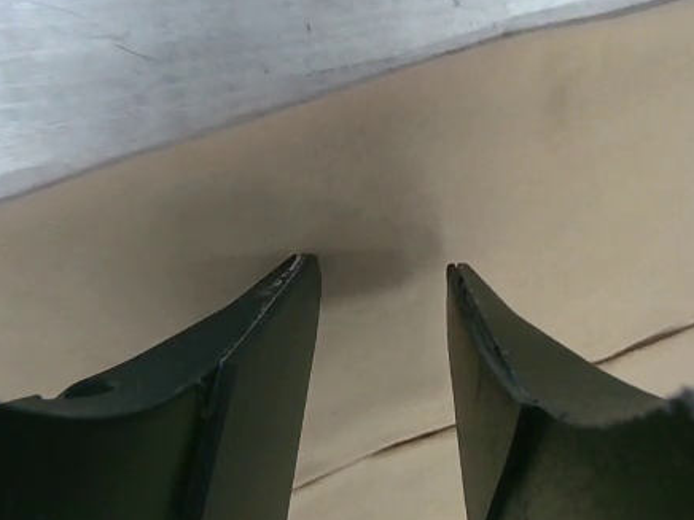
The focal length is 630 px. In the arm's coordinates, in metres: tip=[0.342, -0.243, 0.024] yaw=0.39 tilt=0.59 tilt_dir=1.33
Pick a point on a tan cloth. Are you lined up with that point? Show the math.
Tan cloth: at (639, 170)
Where the gripper would land: (362, 248)
Error right in the image ~ 0.084 m
Error up in the image ~ 0.011 m
Image right, in the arm's axes = (cos(yaw), sin(yaw)) = (cos(0.39), sin(0.39)) = (0.925, 0.380)
Image up, in the arm's axes = (-sin(yaw), cos(yaw)) = (-0.380, 0.925)
Move = error right * image right + error up * image up = 0.084 * (0.925, 0.380) + 0.011 * (-0.380, 0.925) = (0.074, 0.042) m
Target = tip + move = (0.342, -0.243) + (0.074, 0.042) = (0.416, -0.201) m
Distance to move = sqrt(0.074**2 + 0.042**2) = 0.085 m
Lined up (within 0.02 m)? 0.085 >= 0.02, so no
